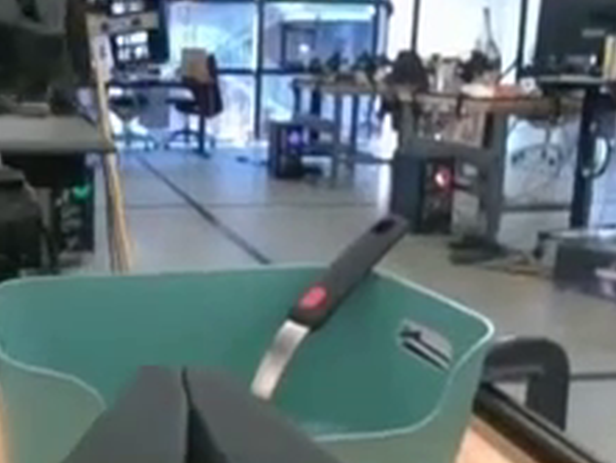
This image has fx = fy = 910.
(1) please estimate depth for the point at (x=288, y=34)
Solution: Around 6.018 meters
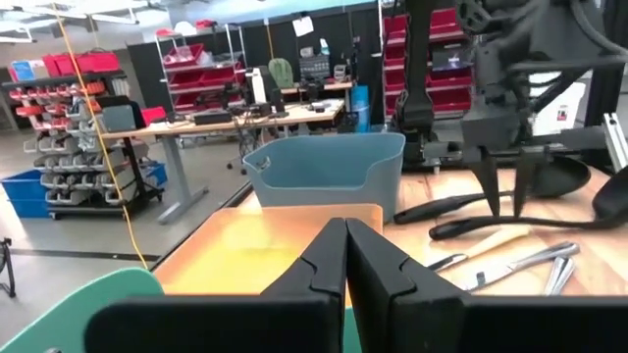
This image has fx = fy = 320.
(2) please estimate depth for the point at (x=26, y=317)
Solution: Around 1.735 meters
